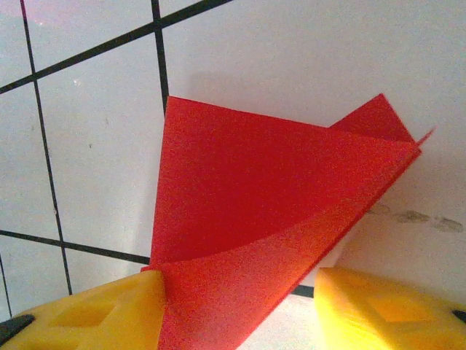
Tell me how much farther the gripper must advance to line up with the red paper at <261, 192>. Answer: 1.4 cm
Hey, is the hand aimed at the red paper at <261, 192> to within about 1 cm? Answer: No
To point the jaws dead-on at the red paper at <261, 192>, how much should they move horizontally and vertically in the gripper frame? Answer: Right 0.7 cm and up 2.6 cm
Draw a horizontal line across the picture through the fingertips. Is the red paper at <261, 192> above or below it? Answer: Above
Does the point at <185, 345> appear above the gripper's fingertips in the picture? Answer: No
